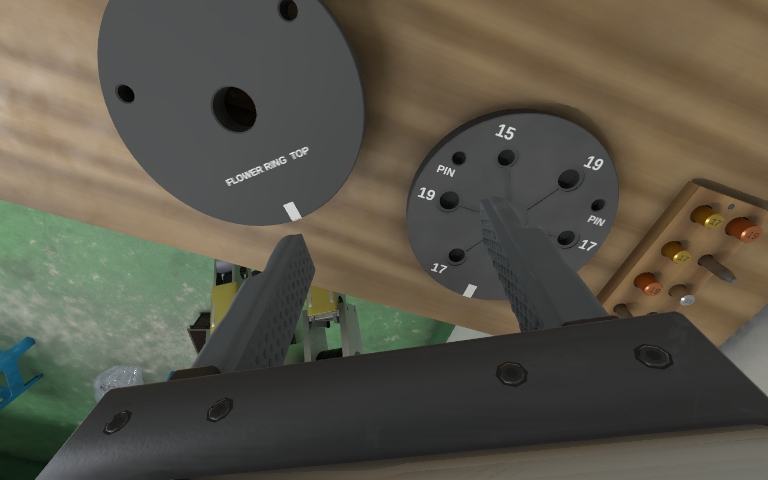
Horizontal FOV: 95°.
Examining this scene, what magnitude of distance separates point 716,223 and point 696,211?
0.020 m

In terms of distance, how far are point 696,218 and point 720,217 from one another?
1.8 cm

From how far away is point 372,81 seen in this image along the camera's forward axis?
1.071 feet

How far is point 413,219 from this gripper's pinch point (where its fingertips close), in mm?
217

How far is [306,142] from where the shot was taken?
11.66 inches

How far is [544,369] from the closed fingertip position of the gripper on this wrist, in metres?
0.102

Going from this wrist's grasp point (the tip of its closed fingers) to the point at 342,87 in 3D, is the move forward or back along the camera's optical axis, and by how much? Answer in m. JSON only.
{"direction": "forward", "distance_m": 0.121}

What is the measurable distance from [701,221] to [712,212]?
0.012 metres

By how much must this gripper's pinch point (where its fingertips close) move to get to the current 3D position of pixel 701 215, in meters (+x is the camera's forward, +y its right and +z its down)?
(0.200, 0.311, -0.023)

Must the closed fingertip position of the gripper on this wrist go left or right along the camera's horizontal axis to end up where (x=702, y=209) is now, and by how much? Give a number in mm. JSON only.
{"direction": "right", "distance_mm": 314}

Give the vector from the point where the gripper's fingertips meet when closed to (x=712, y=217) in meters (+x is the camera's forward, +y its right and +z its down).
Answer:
(0.191, 0.314, -0.020)

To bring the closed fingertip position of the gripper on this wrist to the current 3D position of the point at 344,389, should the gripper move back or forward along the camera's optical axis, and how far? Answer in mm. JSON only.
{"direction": "back", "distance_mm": 92}

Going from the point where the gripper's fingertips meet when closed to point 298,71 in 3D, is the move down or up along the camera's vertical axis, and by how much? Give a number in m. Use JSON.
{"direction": "up", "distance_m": 0.126}

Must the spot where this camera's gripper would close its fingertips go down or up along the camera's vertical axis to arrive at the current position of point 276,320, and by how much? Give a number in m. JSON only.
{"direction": "down", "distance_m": 0.027}

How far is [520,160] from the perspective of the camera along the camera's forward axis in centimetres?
33.3

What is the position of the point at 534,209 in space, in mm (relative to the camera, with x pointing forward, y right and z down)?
(357, 151, -31)

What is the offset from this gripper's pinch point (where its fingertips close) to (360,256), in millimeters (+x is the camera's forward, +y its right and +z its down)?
(269, -31, 21)

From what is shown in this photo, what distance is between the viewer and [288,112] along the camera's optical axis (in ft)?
0.934

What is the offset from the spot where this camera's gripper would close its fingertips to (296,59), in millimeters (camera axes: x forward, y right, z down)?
(113, -69, -133)

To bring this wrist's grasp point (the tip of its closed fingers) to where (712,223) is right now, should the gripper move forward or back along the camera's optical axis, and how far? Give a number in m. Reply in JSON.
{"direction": "forward", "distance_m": 0.194}
